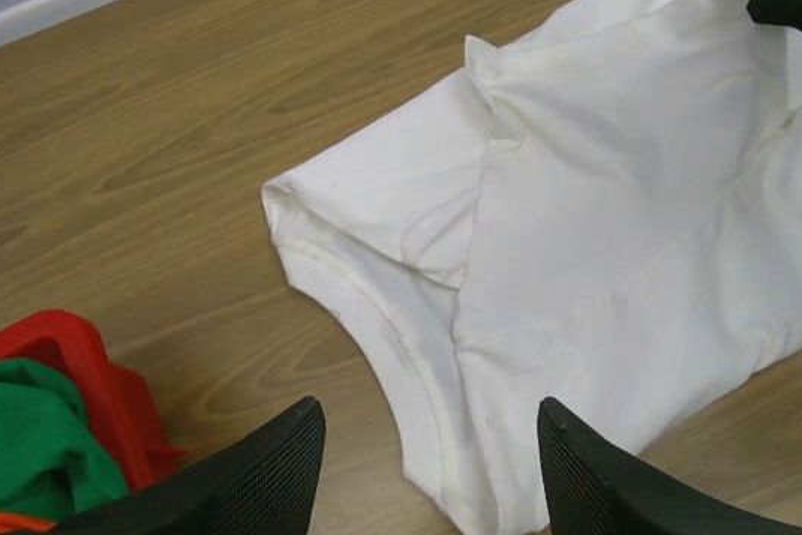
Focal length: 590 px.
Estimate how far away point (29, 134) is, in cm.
39.3
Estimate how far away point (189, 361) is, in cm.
34.2
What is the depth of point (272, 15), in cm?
40.2
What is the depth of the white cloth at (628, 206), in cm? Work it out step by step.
Real span ≈ 24.4 cm
Edges: (519, 42), (744, 380)
Span in the image = √((744 − 519)² + (380 − 42)²) = 406 px
Depth = focal length × real span / span in the image = 590 × 24.4 / 406 = 35.5 cm
